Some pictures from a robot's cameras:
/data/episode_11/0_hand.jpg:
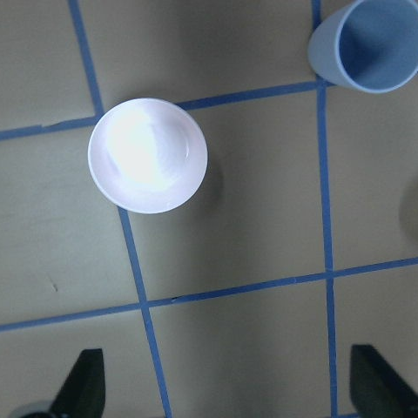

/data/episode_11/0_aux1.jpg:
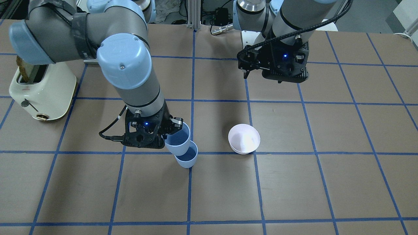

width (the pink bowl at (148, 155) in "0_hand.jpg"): 0.122 m.
